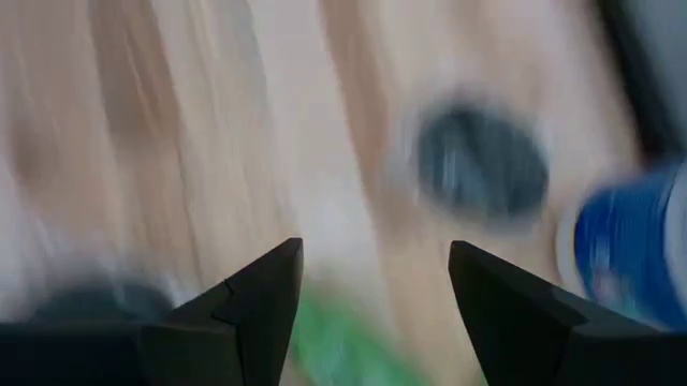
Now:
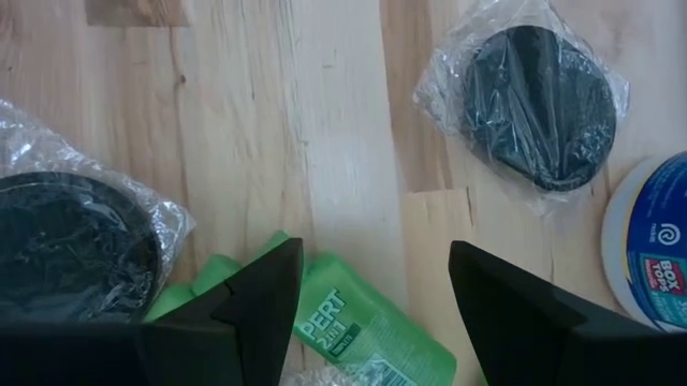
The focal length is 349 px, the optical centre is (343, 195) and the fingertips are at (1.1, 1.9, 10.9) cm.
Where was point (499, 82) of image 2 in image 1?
[447, 147]
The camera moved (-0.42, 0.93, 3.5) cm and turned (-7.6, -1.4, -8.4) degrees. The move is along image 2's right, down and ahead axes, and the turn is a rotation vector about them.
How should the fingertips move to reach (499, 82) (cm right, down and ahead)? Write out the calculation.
Same point in image 1: (447, 147)
Lens distortion: small
With the camera's turn undone = (447, 147) rotated by (7.6, 1.4, 8.4) degrees = (469, 115)
Shift in y = 115 - 82 = 33 px
Pixels from centre = 115 - 195 = -80 px
Depth = (focal length × move down - pixels from centre × move ahead) / shift = (349 × 0.93 - (-80) × 3.5) / 33 = (324.57 - (-280)) / 33 = 604.57 / 33 = 18.3 cm
Right of the camera = (x - centre x) × depth / focal length = (499 - 343) × 18.3 / 349 = 8.2 cm
Down from the camera = (y - centre y) × depth / focal length = (82 - 195) × 18.3 / 349 = -5.9 cm
Offset = (right, down, depth) - fingertips = (8.2, -5.9, 18.3) - (1.1, 1.9, 10.9) = (7.1, -7.8, 7.4) cm
If I closed now, would that point be between the fingertips? no
